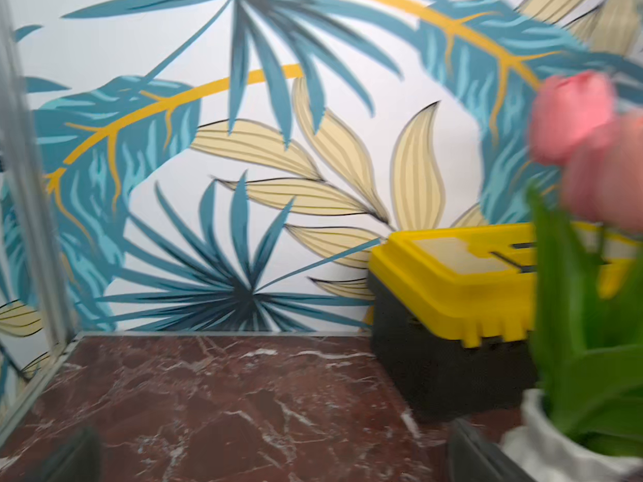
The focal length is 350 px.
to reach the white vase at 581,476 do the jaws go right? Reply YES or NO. YES
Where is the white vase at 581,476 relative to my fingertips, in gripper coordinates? right: 16.7 centimeters, down: 10.3 centimeters and forward: 5.0 centimeters
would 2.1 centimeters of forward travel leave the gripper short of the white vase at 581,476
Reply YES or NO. YES
